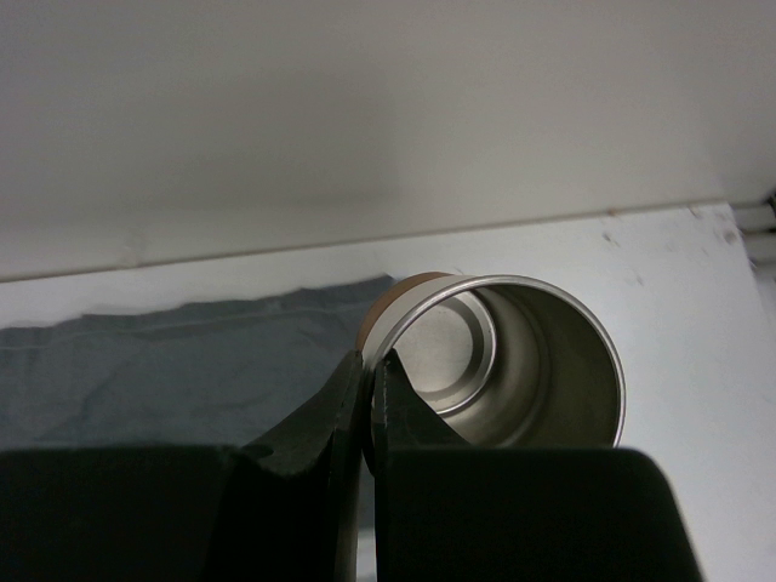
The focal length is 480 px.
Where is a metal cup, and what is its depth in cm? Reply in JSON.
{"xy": [502, 352], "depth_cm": 18.4}
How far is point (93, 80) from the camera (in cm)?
21.8
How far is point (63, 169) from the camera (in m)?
0.28
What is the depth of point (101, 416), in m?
0.36
